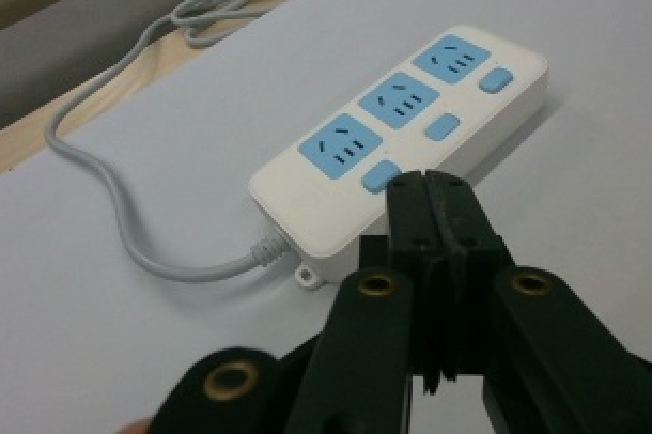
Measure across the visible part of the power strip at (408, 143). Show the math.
True size: about 18.7 cm
Opposite edges: (254, 257), (533, 52)
Size in the image = sqrt((533 - 254)^2 + (257 - 52)^2) = 346 px
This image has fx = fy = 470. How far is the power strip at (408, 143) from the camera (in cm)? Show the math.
Depth = focal length * true size / size in the image = 470 * 18.7 / 346 = 25.4 cm
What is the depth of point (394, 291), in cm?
7.4
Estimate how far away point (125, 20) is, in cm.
191.6
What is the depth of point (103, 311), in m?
0.239
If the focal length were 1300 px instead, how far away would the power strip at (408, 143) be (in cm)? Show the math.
Depth = focal length * true size / size in the image = 1300 * 18.7 / 346 = 70.3 cm
